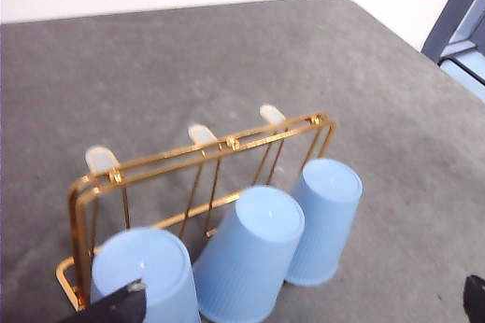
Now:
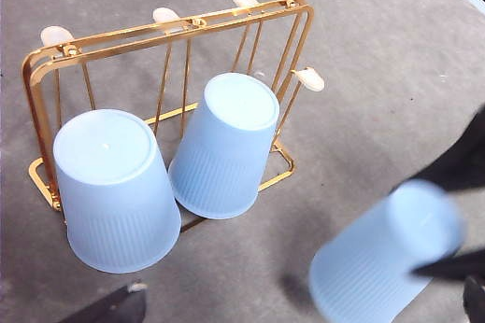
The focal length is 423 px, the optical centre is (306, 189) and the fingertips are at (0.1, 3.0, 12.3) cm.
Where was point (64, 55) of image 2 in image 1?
[110, 182]
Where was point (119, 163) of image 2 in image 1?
[154, 282]
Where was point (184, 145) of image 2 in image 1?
[212, 252]
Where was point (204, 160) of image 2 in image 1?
[231, 269]
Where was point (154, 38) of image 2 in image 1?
[192, 160]
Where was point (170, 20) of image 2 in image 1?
[207, 141]
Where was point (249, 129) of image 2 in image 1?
[276, 241]
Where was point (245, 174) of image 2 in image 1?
[270, 282]
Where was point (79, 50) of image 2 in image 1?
[124, 176]
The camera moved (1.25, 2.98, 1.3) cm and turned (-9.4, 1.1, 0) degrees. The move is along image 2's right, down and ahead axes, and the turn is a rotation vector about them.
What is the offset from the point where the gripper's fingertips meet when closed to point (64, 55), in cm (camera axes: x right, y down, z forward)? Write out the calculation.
Match in image 1: (110, 182)
Lens distortion: small
Without the rotation = (110, 182) rotated by (9.4, -1.1, 0) degrees = (97, 111)
Shift in y = 111 - 55 = 56 px
Pixels from centre = 111 - 189 = -78 px
Depth = (focal length × move down - pixels from centre × move ahead) / shift = (423 × 2.98 - (-78) × 1.3) / 56 = (1260.54 - (-101.4)) / 56 = 1361.94 / 56 = 24.3 cm
Right of the camera ≈ -13.7 cm
Down from the camera ≈ -7.6 cm
From the fingertips = (right, down, depth) - fingertips = (-13.7, -7.6, 24.3) - (0.1, 3.0, 12.3) = (-13.8, -10.6, 12.0) cm
Between the fingers? no
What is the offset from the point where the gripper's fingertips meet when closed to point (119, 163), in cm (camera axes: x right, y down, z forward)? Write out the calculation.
Match in image 1: (154, 282)
Lens distortion: small
Without the rotation = (154, 282) rotated by (9.4, -1.1, 0) degrees = (148, 212)
Shift in y = 212 - 163 = 49 px
Pixels from centre = 212 - 189 = 23 px
Depth = (focal length × move down - pixels from centre × move ahead) / shift = (423 × 2.98 - 23 × 1.3) / 49 = (1260.54 - 29.9) / 49 = 1230.64 / 49 = 25.1 cm
Right of the camera = (x - centre x) × depth / focal length = (119 - 306) × 25.1 / 423 = -11.1 cm
Down from the camera = (y - centre y) × depth / focal length = (163 - 189) × 25.1 / 423 = -1.5 cm
From the fingertips = (right, down, depth) - fingertips = (-11.1, -1.5, 25.1) - (0.1, 3.0, 12.3) = (-11.2, -4.5, 12.8) cm
Between the fingers? no
